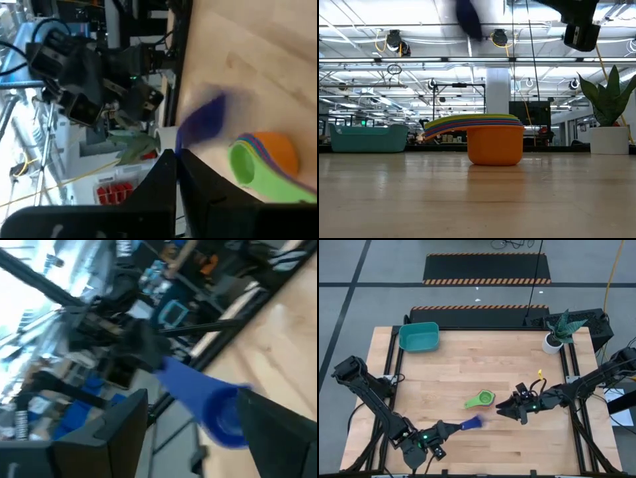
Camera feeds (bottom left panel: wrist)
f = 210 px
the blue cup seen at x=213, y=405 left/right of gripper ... right
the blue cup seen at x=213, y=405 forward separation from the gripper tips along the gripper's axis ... 0.042 metres
